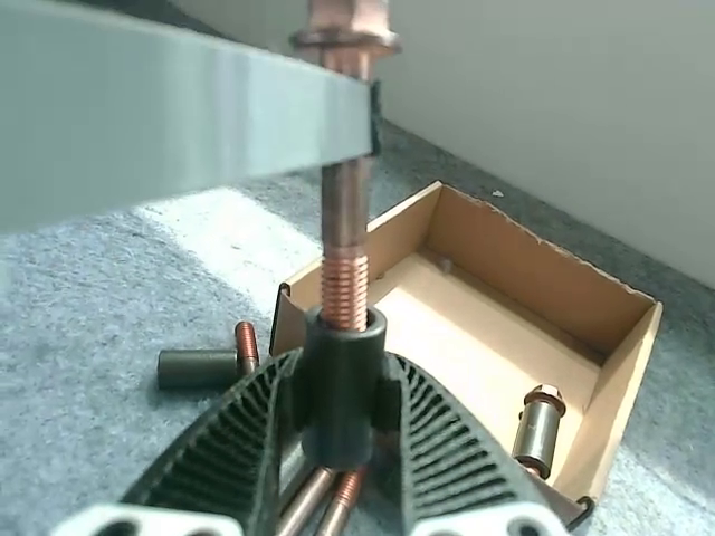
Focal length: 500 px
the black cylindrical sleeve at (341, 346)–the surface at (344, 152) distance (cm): 4.0
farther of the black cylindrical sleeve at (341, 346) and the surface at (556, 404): surface at (556, 404)
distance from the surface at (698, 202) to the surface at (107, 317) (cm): 41.6
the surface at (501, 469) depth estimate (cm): 8.3
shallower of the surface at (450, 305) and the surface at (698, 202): surface at (450, 305)
